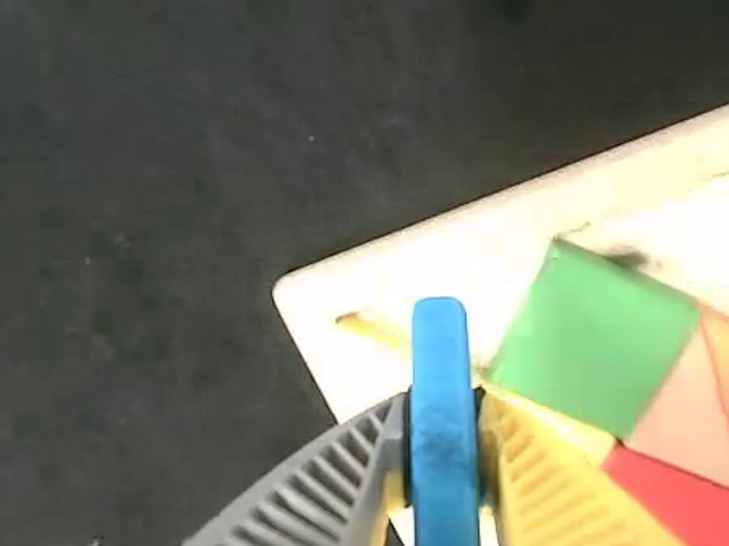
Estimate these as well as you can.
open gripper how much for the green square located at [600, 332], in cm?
approximately 3.7 centimeters
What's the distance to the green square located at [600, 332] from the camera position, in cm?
approximately 16.3 centimeters
